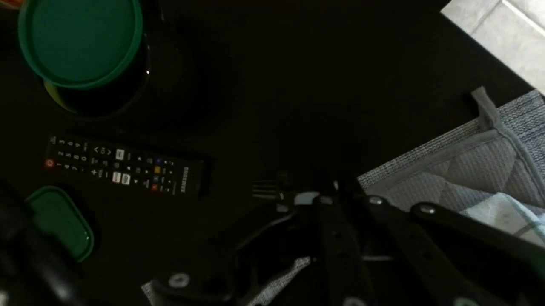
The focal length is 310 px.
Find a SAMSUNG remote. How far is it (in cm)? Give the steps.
Pixel: (124, 165)
Opposite edges: (47, 150), (203, 180)
Size in the image = √((203 − 47)² + (180 − 150)²) = 159 px
Actual size ≈ 16.5 cm
Depth = focal length × actual size / size in the image = 310 × 16.5 / 159 = 32.2 cm
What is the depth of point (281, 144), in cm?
31.9
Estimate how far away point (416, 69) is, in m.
0.300
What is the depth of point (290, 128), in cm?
31.7
